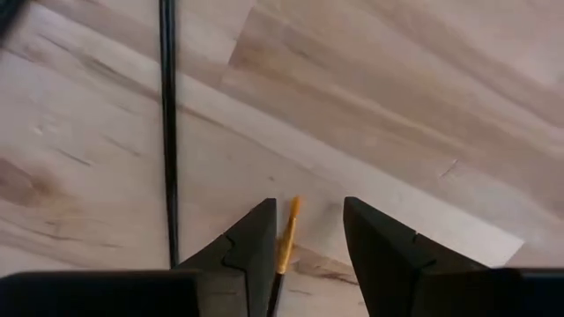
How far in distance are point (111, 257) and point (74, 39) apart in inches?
3.41

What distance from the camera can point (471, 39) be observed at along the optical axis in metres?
0.096

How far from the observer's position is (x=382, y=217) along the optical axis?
86mm

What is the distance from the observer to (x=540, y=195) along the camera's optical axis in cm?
11.7

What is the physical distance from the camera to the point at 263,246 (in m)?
0.075

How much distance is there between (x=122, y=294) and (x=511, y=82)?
12.8cm

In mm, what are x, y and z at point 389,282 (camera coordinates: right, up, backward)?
(25, -30, -70)

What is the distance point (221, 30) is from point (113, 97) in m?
0.045

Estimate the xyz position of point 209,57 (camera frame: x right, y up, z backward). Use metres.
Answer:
(-0.027, 0.034, -0.096)

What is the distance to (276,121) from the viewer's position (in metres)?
0.104

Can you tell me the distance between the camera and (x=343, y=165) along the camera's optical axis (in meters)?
0.110

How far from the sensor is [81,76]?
9.7cm

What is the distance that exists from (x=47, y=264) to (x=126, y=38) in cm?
10.3

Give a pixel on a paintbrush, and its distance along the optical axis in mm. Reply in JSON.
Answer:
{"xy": [287, 231], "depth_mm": 119}

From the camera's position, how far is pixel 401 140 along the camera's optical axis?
0.107 meters

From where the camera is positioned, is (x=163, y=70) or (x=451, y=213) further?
(x=451, y=213)

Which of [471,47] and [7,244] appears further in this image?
[7,244]
